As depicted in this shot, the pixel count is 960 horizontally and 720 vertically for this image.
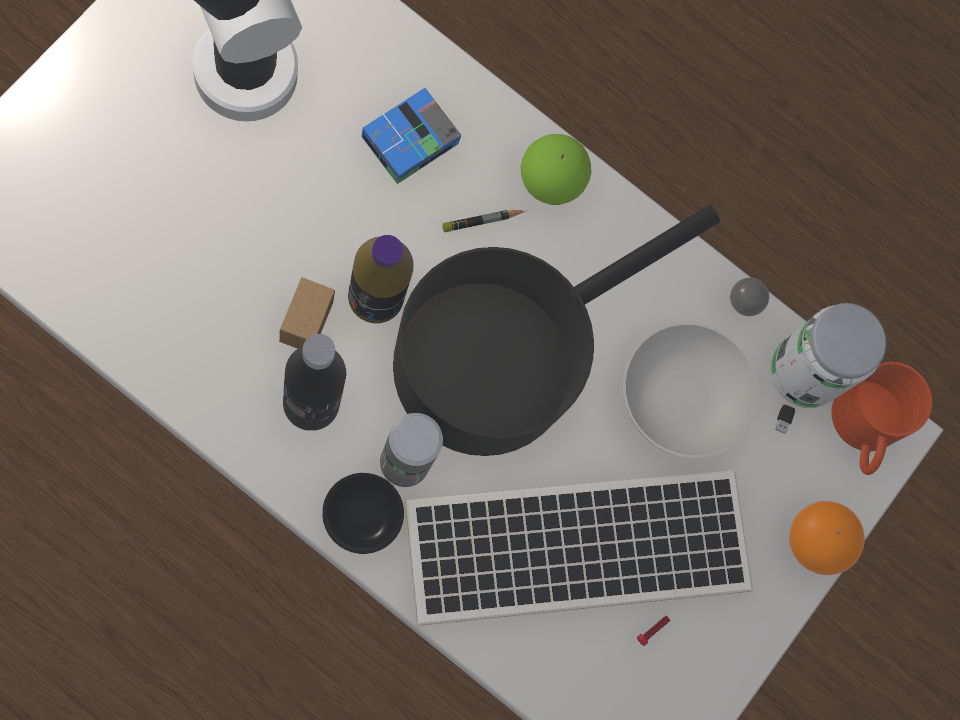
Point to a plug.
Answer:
(785, 418)

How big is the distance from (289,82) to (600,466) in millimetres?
536

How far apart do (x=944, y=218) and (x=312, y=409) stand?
5.334ft

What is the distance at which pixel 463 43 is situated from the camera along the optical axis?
2844 mm

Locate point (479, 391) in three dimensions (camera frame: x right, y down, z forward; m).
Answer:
(-0.001, 0.034, 1.757)

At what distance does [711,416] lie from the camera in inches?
70.24

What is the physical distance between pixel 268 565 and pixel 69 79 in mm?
1024

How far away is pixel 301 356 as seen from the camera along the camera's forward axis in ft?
5.133

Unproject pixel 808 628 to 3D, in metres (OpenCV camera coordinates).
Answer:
(0.537, 0.439, 2.674)

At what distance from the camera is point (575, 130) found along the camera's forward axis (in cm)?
283.2

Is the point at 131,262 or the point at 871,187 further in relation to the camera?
the point at 871,187

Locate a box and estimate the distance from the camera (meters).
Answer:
[306, 313], 1.704 meters

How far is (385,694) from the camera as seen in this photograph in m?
2.560

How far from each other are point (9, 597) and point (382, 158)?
3.676 feet

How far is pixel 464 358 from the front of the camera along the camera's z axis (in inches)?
69.45

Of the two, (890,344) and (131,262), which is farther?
(890,344)

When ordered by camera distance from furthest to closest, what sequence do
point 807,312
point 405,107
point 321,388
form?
point 807,312 → point 405,107 → point 321,388

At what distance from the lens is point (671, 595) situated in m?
1.721

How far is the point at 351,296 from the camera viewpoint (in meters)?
1.732
